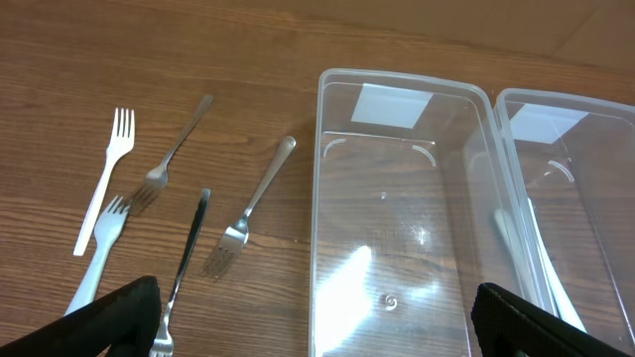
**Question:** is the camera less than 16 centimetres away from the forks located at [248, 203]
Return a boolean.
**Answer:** False

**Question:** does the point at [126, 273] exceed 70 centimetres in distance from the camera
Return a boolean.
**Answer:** False

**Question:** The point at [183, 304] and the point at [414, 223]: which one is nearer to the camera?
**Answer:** The point at [183, 304].

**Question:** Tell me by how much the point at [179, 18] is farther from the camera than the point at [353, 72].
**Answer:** About 14.9 centimetres.

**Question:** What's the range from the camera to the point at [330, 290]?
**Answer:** About 33.1 centimetres.

